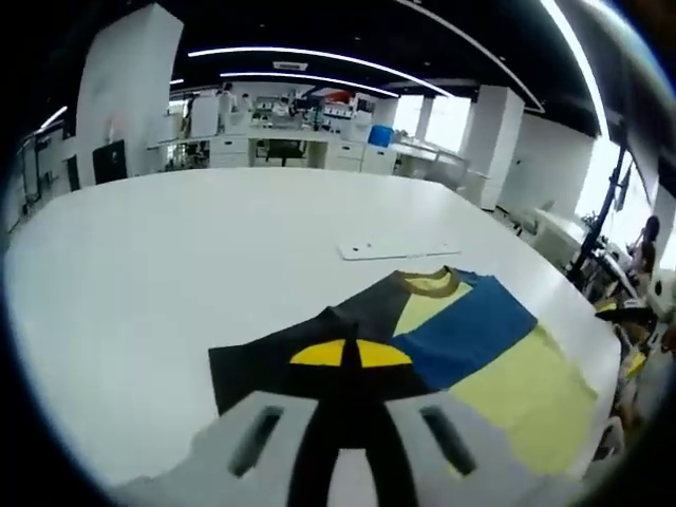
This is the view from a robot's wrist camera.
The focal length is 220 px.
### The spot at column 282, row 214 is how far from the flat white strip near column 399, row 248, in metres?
about 0.268 m

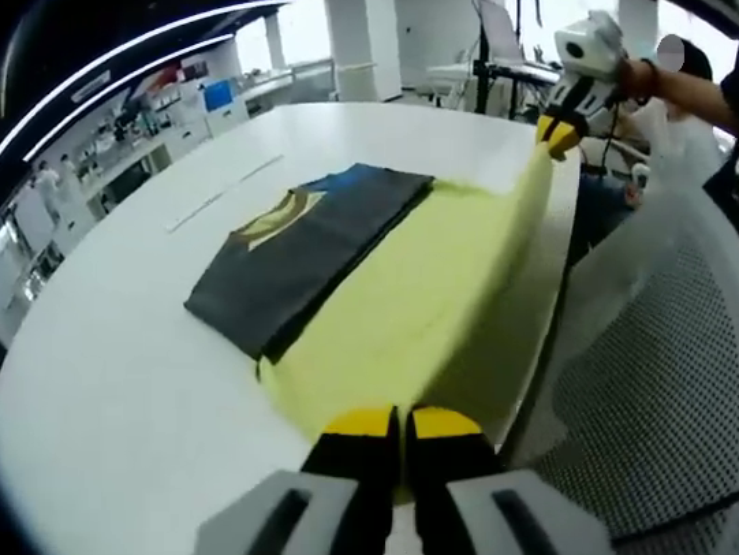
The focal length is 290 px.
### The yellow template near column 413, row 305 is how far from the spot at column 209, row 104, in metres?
about 2.832 m

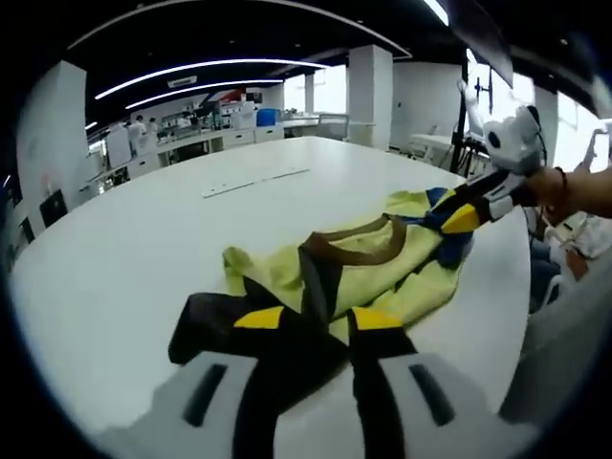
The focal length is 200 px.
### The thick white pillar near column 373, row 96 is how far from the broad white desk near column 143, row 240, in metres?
about 4.626 m

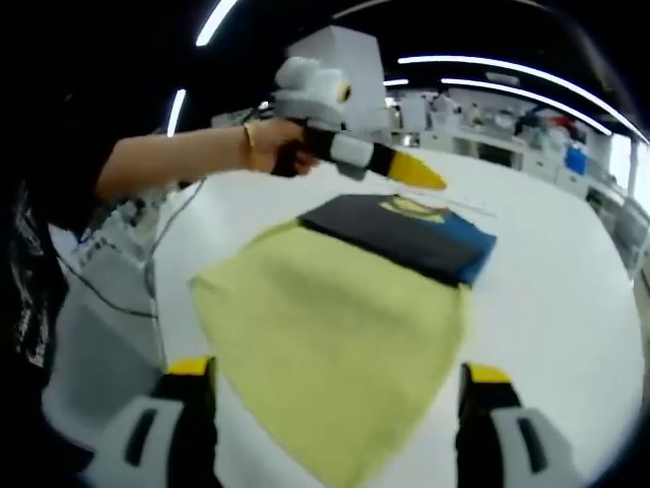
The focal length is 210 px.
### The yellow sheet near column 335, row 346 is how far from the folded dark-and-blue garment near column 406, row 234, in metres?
about 0.205 m

